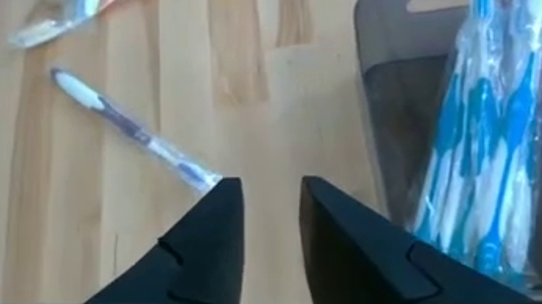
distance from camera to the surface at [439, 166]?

32.0 centimeters.

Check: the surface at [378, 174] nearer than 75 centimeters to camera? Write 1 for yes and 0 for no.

1

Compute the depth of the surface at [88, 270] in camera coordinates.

35.6 centimeters.

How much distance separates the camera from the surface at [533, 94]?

30.0 centimeters.

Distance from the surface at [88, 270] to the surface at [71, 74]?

16.4 centimeters.

